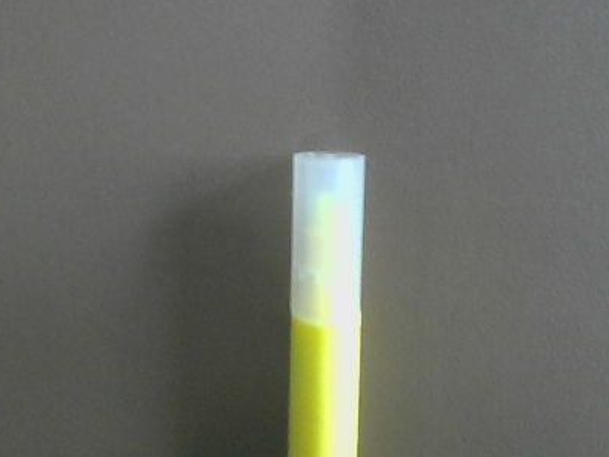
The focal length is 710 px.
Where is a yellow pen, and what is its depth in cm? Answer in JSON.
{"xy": [328, 179], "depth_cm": 15.2}
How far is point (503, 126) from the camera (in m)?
0.162
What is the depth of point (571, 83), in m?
0.162
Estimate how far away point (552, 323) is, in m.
0.167
